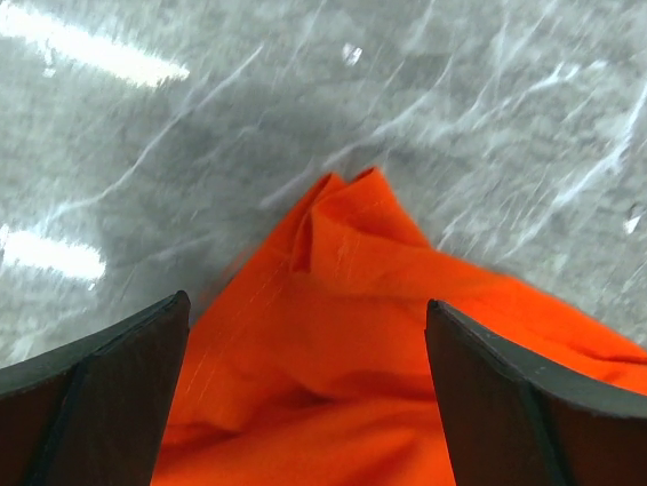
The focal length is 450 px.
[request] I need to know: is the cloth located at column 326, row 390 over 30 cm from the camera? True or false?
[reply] False.
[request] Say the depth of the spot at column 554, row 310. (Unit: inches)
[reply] 9.0 in.
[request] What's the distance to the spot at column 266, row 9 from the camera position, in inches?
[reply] 6.2 in.
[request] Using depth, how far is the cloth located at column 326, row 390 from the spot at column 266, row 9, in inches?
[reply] 6.0 in.
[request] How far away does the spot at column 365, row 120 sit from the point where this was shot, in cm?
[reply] 17.7 cm.
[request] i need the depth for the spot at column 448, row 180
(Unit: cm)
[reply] 19.5 cm.
